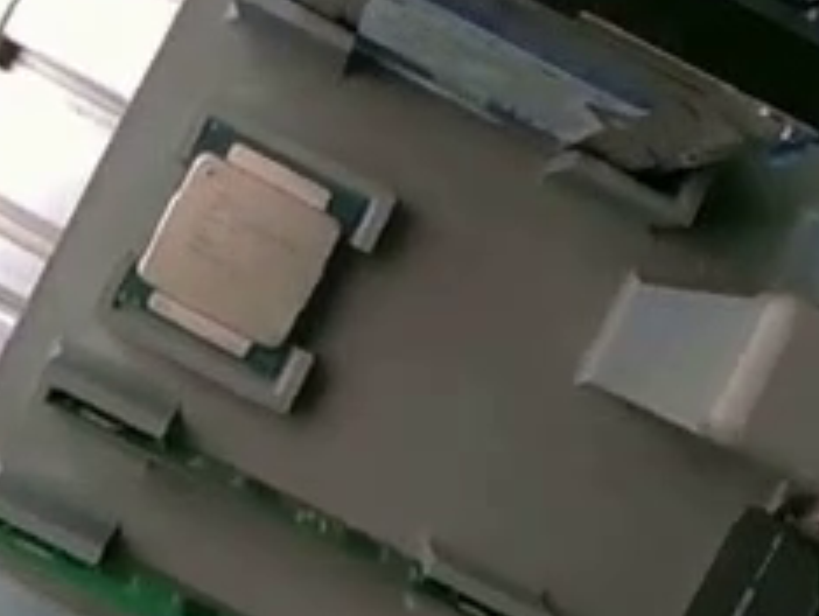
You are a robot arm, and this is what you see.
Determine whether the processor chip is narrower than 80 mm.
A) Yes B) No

A

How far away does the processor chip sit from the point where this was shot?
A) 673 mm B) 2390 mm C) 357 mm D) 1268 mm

C

